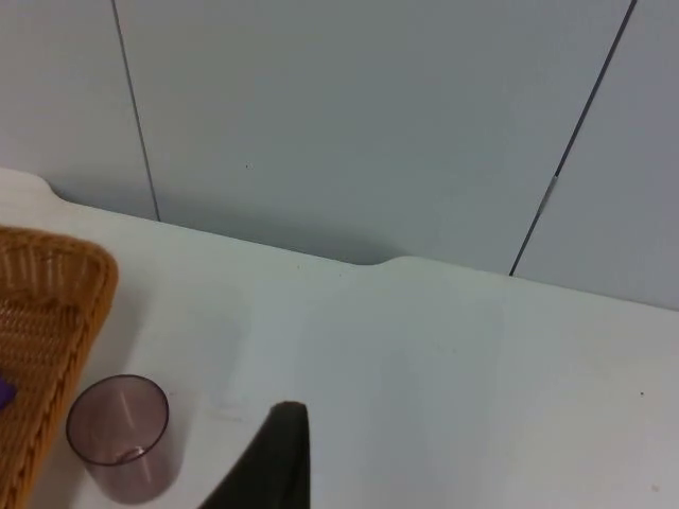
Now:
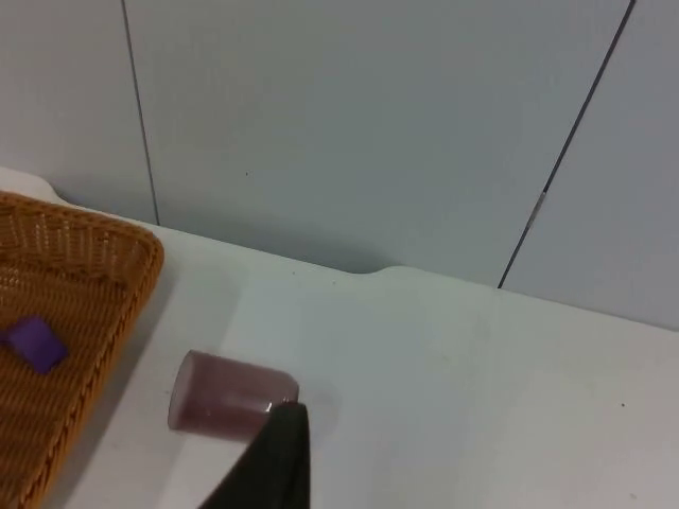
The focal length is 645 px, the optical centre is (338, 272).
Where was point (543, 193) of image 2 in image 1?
[555, 177]
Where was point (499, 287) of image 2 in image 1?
[510, 275]
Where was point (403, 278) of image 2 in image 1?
[411, 268]
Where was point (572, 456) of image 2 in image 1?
[590, 448]
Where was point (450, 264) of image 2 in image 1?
[459, 253]
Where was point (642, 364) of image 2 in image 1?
[660, 350]
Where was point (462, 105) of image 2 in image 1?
[467, 87]
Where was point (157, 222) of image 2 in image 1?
[157, 216]
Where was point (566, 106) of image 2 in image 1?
[576, 85]
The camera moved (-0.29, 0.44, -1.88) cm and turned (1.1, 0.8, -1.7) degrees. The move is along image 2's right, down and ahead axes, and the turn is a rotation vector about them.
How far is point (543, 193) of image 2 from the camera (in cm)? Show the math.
Same point in image 1: (555, 177)
Lens distortion: small
With the camera's turn undone = (555, 177) rotated by (-1.1, -0.8, 1.7) degrees = (547, 196)
Shift in x = 547 - 543 = 4 px, too small to triangulate
Depth: about 60.3 cm
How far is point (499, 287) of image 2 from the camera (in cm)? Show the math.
Same point in image 1: (510, 275)
Lens distortion: small
With the camera's turn undone = (510, 275) rotated by (-1.1, -0.8, 1.7) degrees = (500, 292)
Shift in y = 292 - 287 = 5 px, too small to triangulate
Depth: about 72.5 cm
